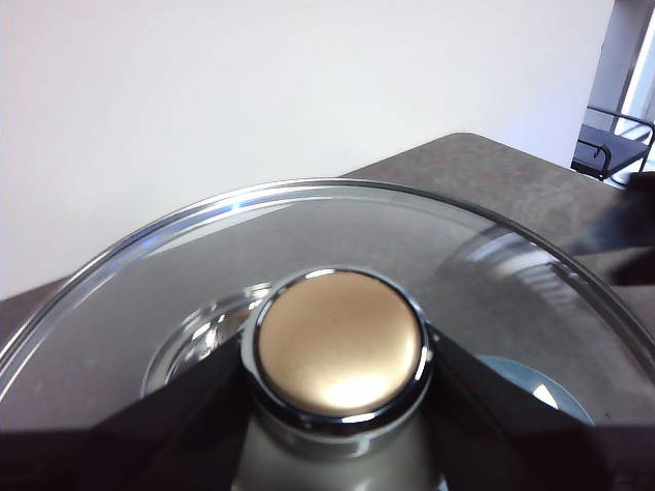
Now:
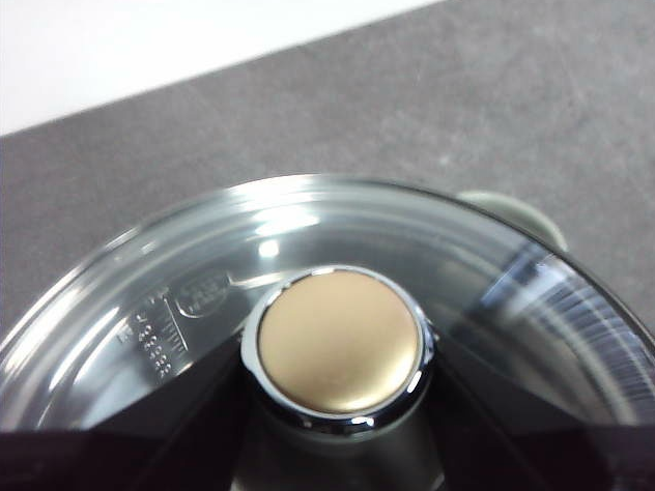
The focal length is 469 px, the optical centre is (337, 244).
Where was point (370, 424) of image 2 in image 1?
moved
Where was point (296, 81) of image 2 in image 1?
[279, 223]
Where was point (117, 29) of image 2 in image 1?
[169, 200]
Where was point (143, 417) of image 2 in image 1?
on the gripper
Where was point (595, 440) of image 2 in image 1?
on the gripper
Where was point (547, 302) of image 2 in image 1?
hidden
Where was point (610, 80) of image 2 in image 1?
hidden
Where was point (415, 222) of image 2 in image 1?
hidden
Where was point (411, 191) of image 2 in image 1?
hidden
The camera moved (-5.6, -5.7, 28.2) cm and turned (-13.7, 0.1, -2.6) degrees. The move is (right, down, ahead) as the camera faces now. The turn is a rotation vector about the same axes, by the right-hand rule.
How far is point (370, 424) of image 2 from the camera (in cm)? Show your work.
In image 1: it moved, so can't triangulate
Depth by eye ≈ 8.8 cm
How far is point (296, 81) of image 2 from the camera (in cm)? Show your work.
In image 1: (279, 223)
Lens distortion: small
Without the rotation = (279, 223) rotated by (13.7, -0.1, 2.6) degrees = (279, 104)
Shift in y = 104 − 81 = 23 px
Pixels from centre = 104 − 244 = -140 px
Depth = (focal length × move down − pixels from centre × move ahead) / shift = (469 × (-5.7) − (-140) × 28.2) / 23 = (-2673.3 − (-3948)) / 23 = 1274.7 / 23 = 55.4 cm
